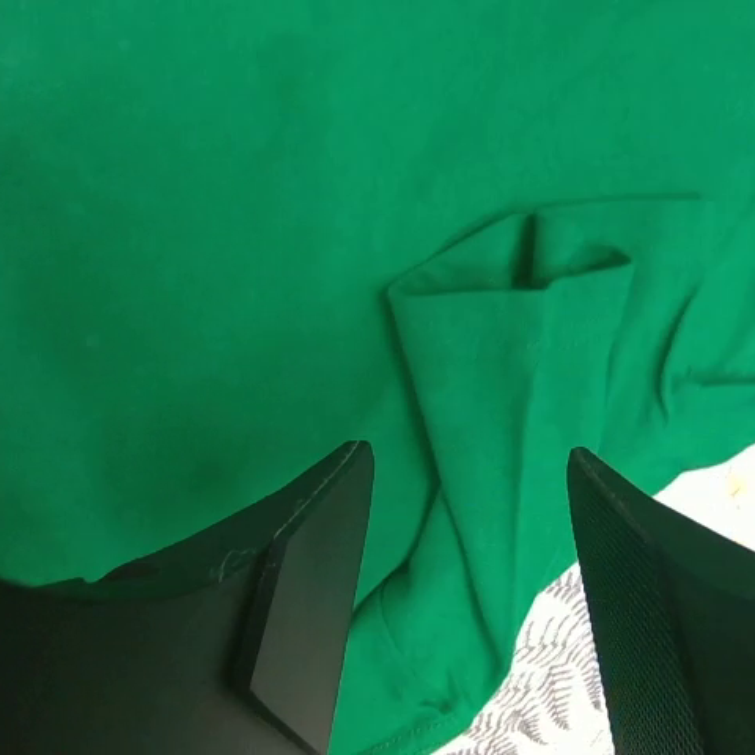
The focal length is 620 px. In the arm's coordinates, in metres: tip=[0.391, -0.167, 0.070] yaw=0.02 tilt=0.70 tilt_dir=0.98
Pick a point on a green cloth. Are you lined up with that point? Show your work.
Green cloth: pixel (480, 236)
Where the gripper would land if lowered straight down: (399, 396)
Gap right in the image ≈ 0.027 m
Gap up in the image ≈ 0.047 m
Image right, in the arm's axes = (cos(yaw), sin(yaw)) = (cos(0.02), sin(0.02)) = (1.000, 0.020)
Image up, in the arm's axes = (-sin(yaw), cos(yaw)) = (-0.020, 1.000)
Move = gap right × image right + gap up × image up = 0.027 × (1.000, 0.020) + 0.047 × (-0.020, 1.000) = (0.026, 0.048) m
Target = tip + move = (0.391, -0.167) + (0.026, 0.048) = (0.417, -0.119) m
Distance to move = √(0.026² + 0.048²) = 0.055 m
Lined up (within 0.02 m)? 0.055 ≥ 0.02, so no
